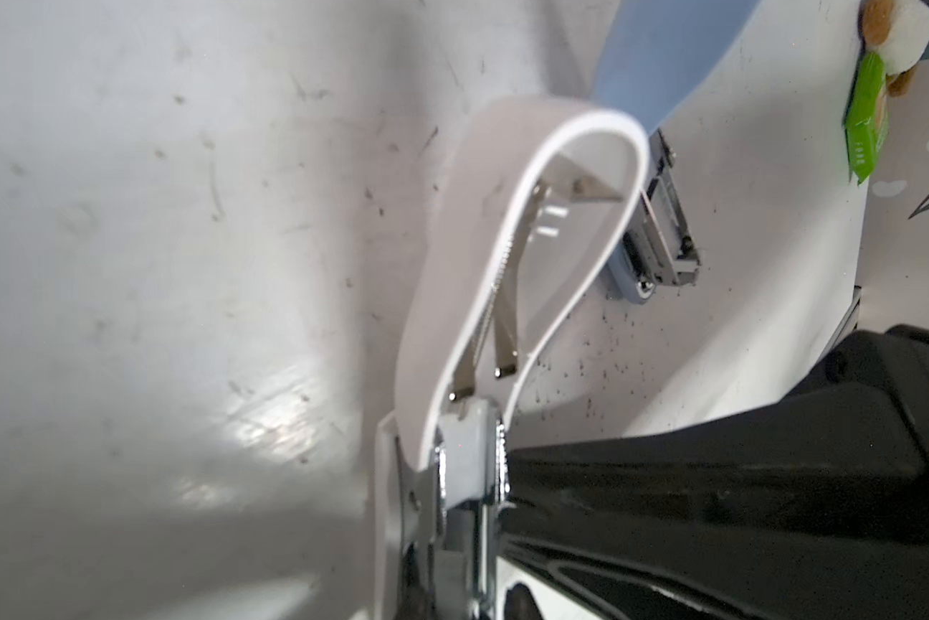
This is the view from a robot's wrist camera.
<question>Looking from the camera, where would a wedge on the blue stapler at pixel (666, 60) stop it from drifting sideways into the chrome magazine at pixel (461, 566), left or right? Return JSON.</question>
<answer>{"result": "left"}</answer>
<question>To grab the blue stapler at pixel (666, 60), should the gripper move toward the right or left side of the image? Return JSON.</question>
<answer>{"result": "right"}</answer>
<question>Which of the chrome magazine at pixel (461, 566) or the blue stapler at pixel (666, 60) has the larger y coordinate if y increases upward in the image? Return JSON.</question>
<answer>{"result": "the blue stapler"}</answer>
